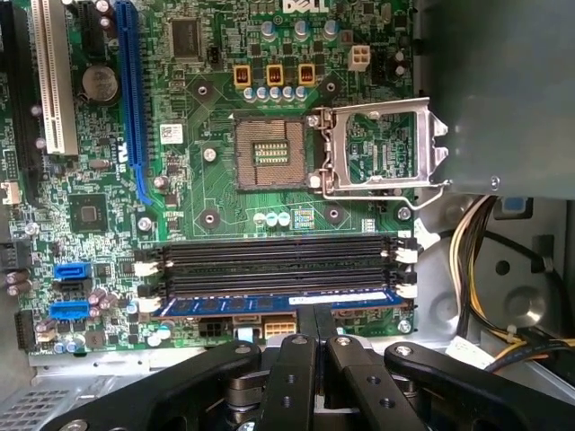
Should the ram go down or up in the frame in order to reach the processor socket?
[a] up [b] down
-> [a]
Is the width of the processor socket smaller than 60 mm?
[a] No [b] Yes
-> [b]
Which way in the image, up or down, should the robot move the motherboard at column 207, row 189 to put it at the ram?
[a] up [b] down
-> [b]
